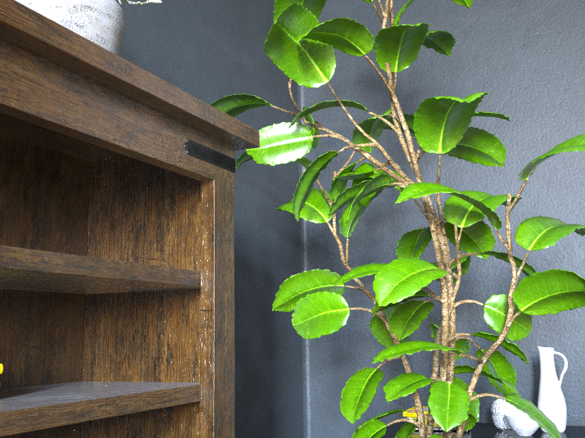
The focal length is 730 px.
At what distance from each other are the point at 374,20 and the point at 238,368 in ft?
5.08

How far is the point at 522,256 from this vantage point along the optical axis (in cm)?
266

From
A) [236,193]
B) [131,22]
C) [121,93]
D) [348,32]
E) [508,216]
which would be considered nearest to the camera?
[121,93]

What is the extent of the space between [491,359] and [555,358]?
94cm

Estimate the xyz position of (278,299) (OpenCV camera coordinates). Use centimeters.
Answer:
(-4, 22, 203)

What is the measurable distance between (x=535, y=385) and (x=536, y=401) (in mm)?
56

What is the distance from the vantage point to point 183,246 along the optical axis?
1.62m

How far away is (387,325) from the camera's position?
1833mm

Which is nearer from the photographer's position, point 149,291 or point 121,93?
point 121,93

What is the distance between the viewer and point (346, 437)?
2.85m

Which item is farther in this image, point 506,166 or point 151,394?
point 506,166

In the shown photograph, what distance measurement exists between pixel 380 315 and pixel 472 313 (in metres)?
0.99

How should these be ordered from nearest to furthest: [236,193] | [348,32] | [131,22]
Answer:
[348,32], [131,22], [236,193]

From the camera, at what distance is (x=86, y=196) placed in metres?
1.74

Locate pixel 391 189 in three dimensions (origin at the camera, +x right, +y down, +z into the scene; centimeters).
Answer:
(40, -12, 290)

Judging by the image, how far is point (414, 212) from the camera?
2.85 m

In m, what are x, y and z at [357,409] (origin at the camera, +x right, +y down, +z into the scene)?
(0.17, 0.49, 1.89)

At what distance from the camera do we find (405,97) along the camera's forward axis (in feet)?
9.62

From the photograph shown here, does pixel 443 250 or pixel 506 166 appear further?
pixel 506 166

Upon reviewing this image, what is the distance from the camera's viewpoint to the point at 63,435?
1.62 meters

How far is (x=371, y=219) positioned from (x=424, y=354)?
565mm

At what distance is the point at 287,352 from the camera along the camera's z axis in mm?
2818

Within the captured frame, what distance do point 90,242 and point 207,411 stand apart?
518mm
